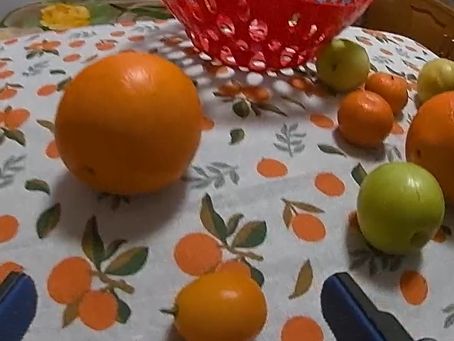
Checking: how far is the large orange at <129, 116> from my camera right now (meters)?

0.155 m

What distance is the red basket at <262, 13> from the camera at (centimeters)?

23.5 cm

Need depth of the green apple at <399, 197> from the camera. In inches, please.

5.6 in

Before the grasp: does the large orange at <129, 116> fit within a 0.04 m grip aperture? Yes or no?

No

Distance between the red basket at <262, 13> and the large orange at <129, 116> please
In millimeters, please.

152 mm

